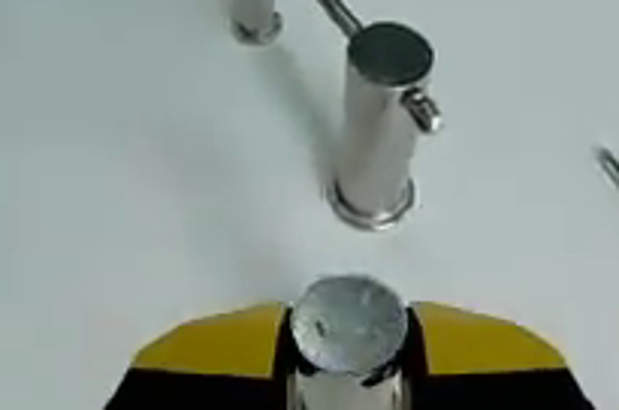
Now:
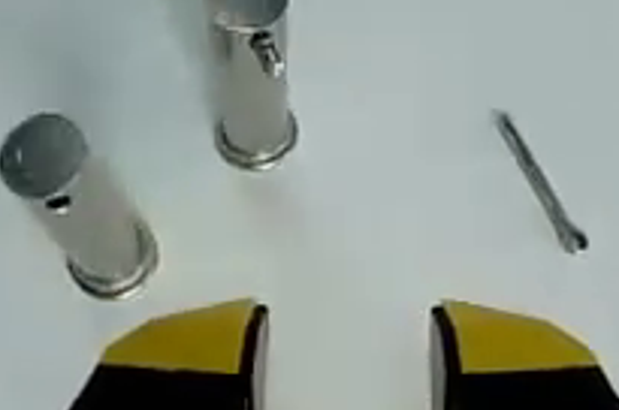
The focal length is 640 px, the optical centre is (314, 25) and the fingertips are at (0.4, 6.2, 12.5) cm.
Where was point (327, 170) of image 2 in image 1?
[443, 221]
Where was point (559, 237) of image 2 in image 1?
out of view
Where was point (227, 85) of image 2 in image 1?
[354, 146]
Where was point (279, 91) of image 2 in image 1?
[409, 150]
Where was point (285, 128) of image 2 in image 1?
[404, 186]
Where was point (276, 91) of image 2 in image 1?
[407, 150]
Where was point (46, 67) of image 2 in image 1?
[124, 133]
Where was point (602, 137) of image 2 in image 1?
out of view
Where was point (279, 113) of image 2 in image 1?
[401, 172]
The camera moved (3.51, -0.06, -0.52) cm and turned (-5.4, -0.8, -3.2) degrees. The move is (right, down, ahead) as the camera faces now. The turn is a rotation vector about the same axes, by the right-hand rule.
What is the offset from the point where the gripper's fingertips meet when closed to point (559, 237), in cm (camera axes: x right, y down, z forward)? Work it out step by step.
Match in image 1: out of view, so can't triangulate
Depth ≈ 17.8 cm
Right of the camera ≈ 7.5 cm
Down from the camera ≈ 6.5 cm
Offset = (right, down, depth) - fingertips = (7.5, 6.5, 17.8) - (0.4, 6.2, 12.5) = (7.1, 0.3, 5.3) cm
Between the fingers? no
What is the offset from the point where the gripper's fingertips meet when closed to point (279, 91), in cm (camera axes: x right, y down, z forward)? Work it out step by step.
Match in image 1: (409, 150)
Lens distortion: small
Corrected for the turn = (409, 150) rotated by (5.4, 0.8, 3.2) degrees = (411, 94)
Shift in x = 411 - 279 = 132 px
Pixels from centre = 411 - 314 = 97 px
Depth = (focal length * move right - pixels from centre * move ahead) / shift = (640 * 3.51 - 97 * (-0.52)) / 132 = (2246.4 - (-50.44)) / 132 = 2296.84 / 132 = 17.4 cm
Right of the camera = (x - centre x) * depth / focal length = (279 - 314) * 17.4 / 640 = -1.0 cm
Down from the camera = (y - centre y) * depth / focal length = (91 - 25) * 17.4 / 640 = 1.8 cm
Offset = (right, down, depth) - fingertips = (-1.0, 1.8, 17.4) - (0.4, 6.2, 12.5) = (-1.4, -4.4, 4.9) cm
Between the fingers? no
